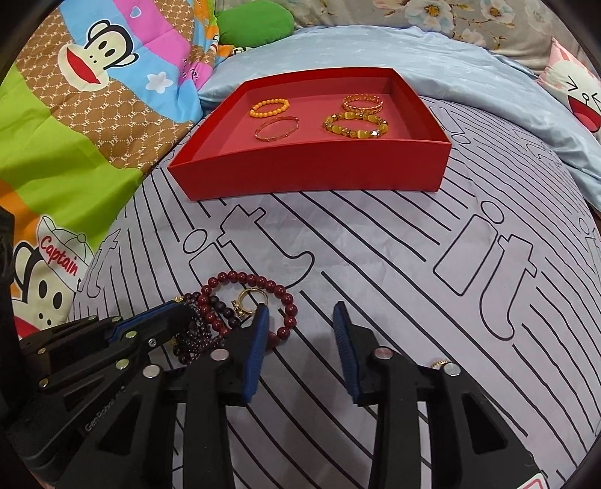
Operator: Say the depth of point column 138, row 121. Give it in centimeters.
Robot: 29.1 cm
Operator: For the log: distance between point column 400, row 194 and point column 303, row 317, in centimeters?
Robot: 12.3 cm
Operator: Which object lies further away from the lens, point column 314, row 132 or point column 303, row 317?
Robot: Point column 314, row 132
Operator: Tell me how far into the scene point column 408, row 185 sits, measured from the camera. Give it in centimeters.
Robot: 16.7 cm
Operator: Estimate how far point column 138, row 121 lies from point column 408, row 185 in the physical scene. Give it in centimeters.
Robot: 43.8 cm
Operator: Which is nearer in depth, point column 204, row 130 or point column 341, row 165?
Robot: Point column 341, row 165
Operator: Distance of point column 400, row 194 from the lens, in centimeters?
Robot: 17.5 cm
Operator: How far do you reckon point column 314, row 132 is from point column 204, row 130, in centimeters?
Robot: 12.9 cm
